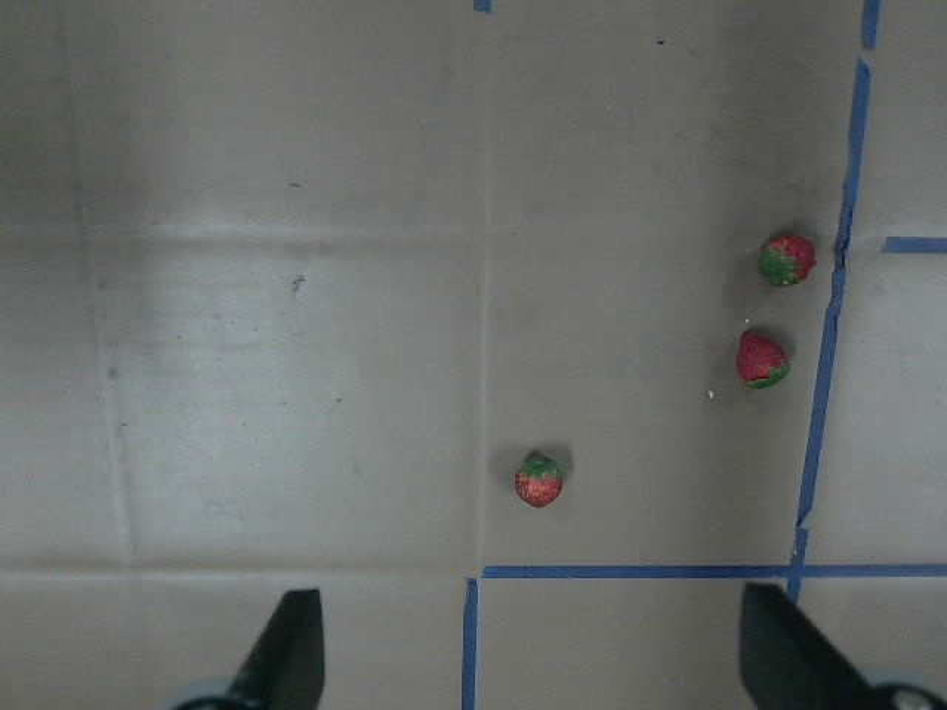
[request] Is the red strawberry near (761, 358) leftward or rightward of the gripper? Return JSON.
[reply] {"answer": "right"}
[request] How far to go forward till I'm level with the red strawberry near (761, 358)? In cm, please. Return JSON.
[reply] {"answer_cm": 28.1}
